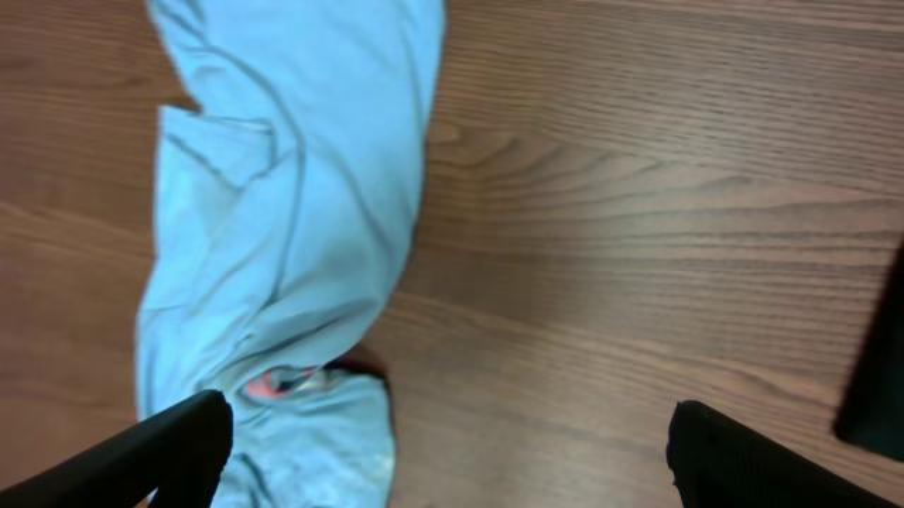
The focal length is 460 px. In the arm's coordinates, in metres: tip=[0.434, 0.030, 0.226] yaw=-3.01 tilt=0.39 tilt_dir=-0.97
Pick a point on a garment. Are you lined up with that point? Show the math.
Garment: at (287, 195)
Where the gripper would land: (511, 267)
Error right in the picture ≈ -0.159 m
Error up in the picture ≈ 0.048 m
Picture right, in the arm's axes = (cos(yaw), sin(yaw)) = (cos(-3.01), sin(-3.01)) = (-0.991, -0.131)
Picture up, in the arm's axes = (-sin(yaw), cos(yaw)) = (0.131, -0.991)
Move = error right × picture right + error up × picture up = -0.159 × (-0.991, -0.131) + 0.048 × (0.131, -0.991) = (0.164, -0.027) m
Target = tip + move = (0.434, 0.030) + (0.164, -0.027) = (0.598, 0.003) m
Length of the move = √(0.164² + (-0.027)²) = 0.166 m
Lined up (within 0.02 m)? 0.166 ≥ 0.02, so no
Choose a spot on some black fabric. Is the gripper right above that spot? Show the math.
Black fabric: at (870, 416)
Where the gripper would land: (511, 267)
Error right in the picture ≈ 0.222 m
Error up in the picture ≈ -0.084 m
Picture right, in the arm's axes = (cos(yaw), sin(yaw)) = (cos(-3.01), sin(-3.01)) = (-0.991, -0.131)
Picture up, in the arm's axes = (-sin(yaw), cos(yaw)) = (0.131, -0.991)
Move = error right × picture right + error up × picture up = 0.222 × (-0.991, -0.131) + (-0.084) × (0.131, -0.991) = (-0.231, 0.054) m
Target = tip + move = (0.434, 0.030) + (-0.231, 0.054) = (0.203, 0.084) m
Length of the move = √((-0.231)² + 0.054²) = 0.237 m
Lined up (within 0.02 m)? 0.237 ≥ 0.02, so no
